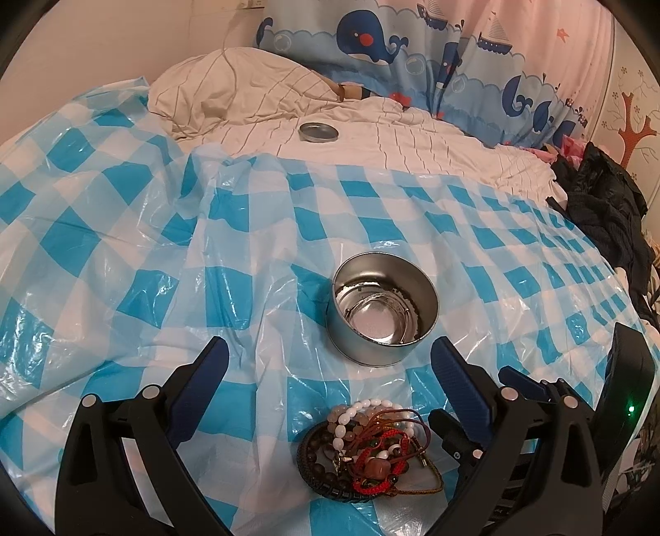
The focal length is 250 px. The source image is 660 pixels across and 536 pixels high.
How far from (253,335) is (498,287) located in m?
0.289

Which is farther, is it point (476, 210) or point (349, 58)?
point (349, 58)

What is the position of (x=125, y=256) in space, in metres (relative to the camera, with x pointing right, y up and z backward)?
(-0.203, 0.012, -0.196)

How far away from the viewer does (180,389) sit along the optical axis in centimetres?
6.8

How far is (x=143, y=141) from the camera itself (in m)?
0.245

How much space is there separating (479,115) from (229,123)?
0.865 m

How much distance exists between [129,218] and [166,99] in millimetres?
399

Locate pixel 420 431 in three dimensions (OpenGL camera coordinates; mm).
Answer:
(74, -131, -165)

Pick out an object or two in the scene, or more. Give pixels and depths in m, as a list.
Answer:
- blue-and-white checked plastic sheet [124, 248]: 0.197 m
- striped cream bedding [413, 136]: 0.623 m

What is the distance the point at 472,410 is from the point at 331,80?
100.0 cm

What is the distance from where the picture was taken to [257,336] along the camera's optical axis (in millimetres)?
188

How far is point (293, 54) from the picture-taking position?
676 millimetres

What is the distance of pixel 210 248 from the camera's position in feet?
0.695

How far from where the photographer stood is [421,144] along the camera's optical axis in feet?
2.004

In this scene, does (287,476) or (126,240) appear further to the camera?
(126,240)

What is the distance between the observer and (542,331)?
239mm

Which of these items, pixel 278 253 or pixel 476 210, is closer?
pixel 278 253

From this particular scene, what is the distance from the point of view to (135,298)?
0.185 metres
